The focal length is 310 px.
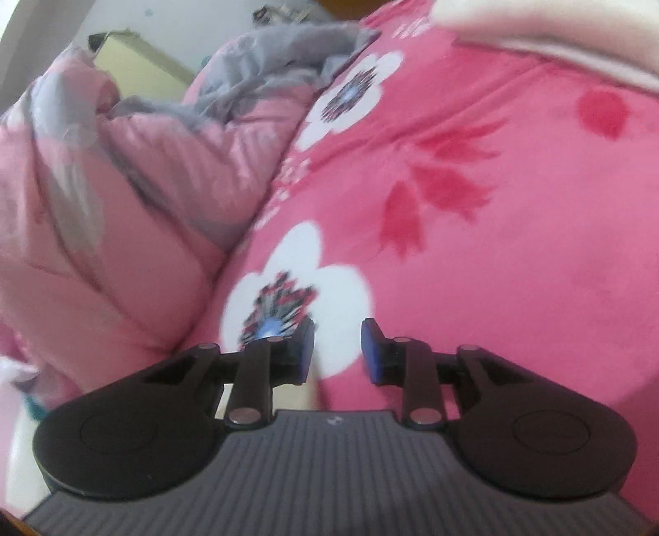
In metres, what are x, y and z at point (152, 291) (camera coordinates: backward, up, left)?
(-0.366, -0.049, 0.249)

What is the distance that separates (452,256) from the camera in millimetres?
166

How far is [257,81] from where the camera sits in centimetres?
50.9

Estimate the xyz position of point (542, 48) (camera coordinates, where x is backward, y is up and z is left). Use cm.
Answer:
(-16.3, 16.9, -16.9)

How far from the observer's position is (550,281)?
0.113 m

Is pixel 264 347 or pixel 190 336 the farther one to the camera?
pixel 190 336

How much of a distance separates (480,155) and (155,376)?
0.691 ft

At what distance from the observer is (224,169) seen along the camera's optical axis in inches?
16.33

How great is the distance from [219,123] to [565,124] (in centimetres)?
47.0

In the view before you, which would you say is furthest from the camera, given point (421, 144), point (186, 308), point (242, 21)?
point (242, 21)

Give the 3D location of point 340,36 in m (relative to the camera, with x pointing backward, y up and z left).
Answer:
(-0.559, 0.486, -0.013)

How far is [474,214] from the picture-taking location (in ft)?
0.547

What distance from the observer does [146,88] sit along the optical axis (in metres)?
1.435

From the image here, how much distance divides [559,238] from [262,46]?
62.5cm

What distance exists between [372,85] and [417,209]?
285 mm

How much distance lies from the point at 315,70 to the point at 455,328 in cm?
61.5

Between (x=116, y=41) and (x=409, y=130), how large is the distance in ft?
6.718

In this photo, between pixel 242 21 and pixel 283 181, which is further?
pixel 242 21

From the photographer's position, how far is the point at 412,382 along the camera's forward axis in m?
0.072

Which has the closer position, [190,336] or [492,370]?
[492,370]

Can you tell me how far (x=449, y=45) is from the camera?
0.290 m

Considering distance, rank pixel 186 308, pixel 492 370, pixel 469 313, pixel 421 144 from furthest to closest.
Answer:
pixel 186 308 > pixel 421 144 > pixel 469 313 > pixel 492 370

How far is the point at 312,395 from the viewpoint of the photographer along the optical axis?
19.4cm
